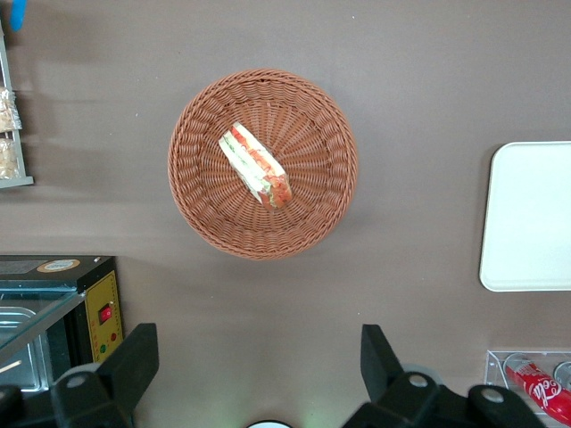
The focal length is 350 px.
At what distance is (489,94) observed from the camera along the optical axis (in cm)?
55.6

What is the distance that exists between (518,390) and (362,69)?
0.668 meters

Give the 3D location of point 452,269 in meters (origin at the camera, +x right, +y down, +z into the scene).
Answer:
(0.298, 0.092, 0.623)

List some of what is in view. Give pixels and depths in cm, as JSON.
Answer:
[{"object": "sandwich", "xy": [255, 165], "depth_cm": 48.4}, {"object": "counter", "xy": [429, 81], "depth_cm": 55.3}]

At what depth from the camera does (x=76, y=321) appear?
0.510 meters

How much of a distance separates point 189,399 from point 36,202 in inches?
18.55

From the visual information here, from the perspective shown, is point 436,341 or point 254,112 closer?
point 254,112

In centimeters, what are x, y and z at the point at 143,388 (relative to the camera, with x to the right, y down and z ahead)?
(-5.7, 6.6, 13.5)

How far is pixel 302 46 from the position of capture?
1.788 feet

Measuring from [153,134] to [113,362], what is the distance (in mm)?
526

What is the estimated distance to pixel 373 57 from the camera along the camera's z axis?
547 mm

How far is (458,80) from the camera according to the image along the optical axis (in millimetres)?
553

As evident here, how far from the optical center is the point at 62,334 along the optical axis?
0.508 m

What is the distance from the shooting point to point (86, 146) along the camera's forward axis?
1.915 ft

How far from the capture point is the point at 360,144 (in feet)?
1.893

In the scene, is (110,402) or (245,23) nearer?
(110,402)

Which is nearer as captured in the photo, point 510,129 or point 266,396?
point 510,129

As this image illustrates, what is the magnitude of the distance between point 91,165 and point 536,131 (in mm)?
750
